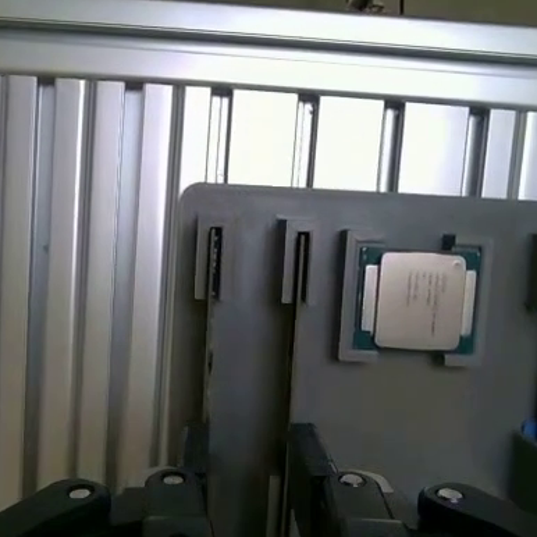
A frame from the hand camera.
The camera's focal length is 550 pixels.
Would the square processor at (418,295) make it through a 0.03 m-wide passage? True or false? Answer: False.
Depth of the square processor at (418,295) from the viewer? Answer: 23.5 cm.
